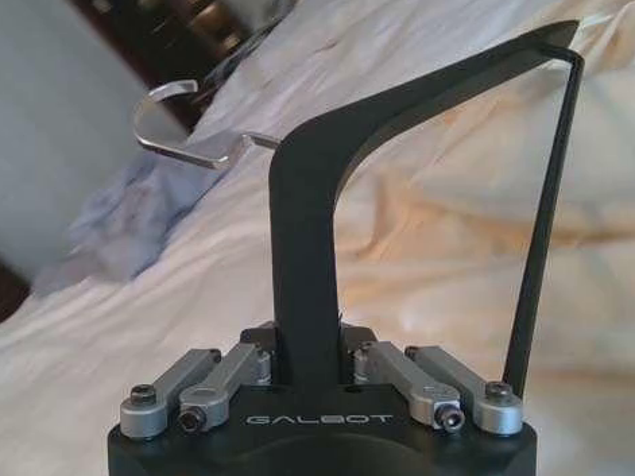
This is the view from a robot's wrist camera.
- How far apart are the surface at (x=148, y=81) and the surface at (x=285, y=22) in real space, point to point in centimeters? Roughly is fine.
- They're about 215 centimetres apart.
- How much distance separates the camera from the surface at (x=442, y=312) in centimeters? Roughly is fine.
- The surface at (x=442, y=312) sits about 35 centimetres away.
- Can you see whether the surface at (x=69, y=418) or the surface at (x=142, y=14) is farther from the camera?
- That's the surface at (x=142, y=14).
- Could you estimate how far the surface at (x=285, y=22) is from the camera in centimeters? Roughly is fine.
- I'd estimate 168 centimetres.
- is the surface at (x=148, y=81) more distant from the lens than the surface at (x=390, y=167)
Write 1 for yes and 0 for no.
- 1
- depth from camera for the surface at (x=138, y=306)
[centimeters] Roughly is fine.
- Close to 73 centimetres.
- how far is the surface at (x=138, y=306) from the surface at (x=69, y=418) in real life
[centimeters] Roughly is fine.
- 18 centimetres
